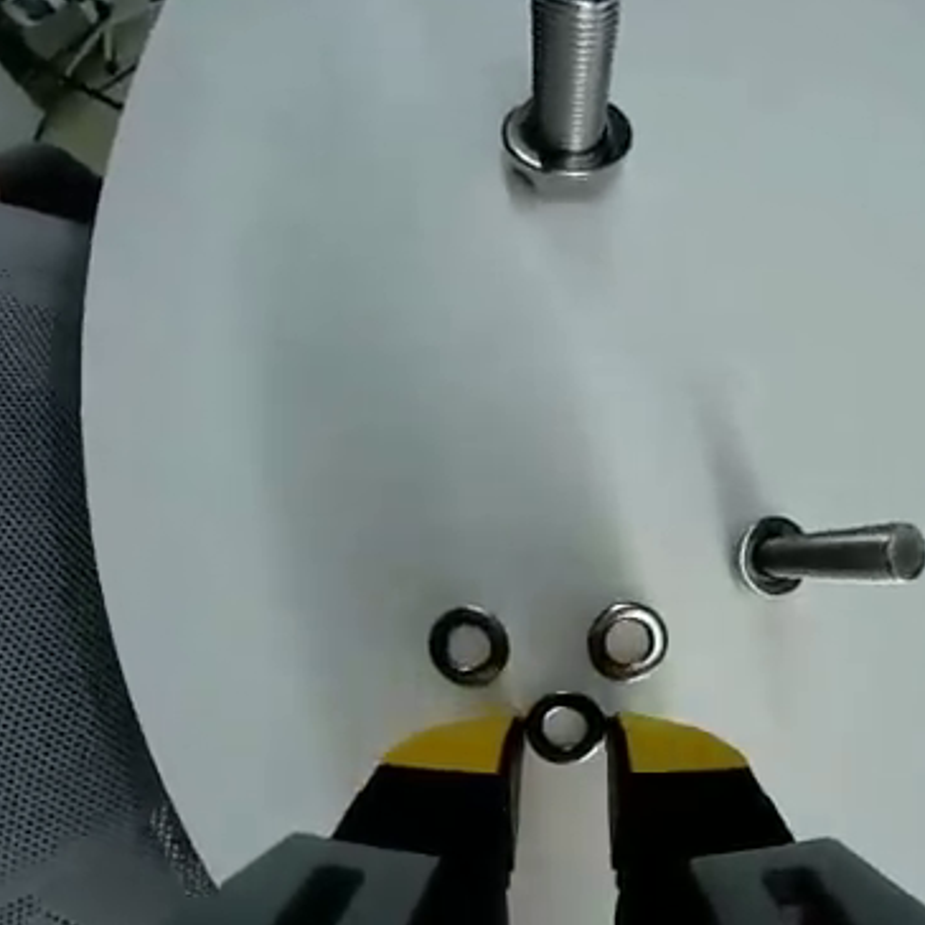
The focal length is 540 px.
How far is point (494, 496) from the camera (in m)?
0.13
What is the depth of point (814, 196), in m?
0.14
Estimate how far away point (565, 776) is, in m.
0.12
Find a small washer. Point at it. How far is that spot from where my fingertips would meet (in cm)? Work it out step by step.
Where the fingertips would meet: at (589, 703), depth ~ 12.8 cm
Small washer: at (463, 616), depth ~ 12.5 cm
Ahead = object depth - fingertip depth = 12.5 - 12.8 = -0.3 cm
Right of the fingertips ~ -3.1 cm
Down from the fingertips ~ -2.4 cm
Total distance = sqrt(ahead**2 + right**2 + down**2) = sqrt((-0.3)**2 + (-3.1)**2 + (-2.4)**2) = 3.9 cm
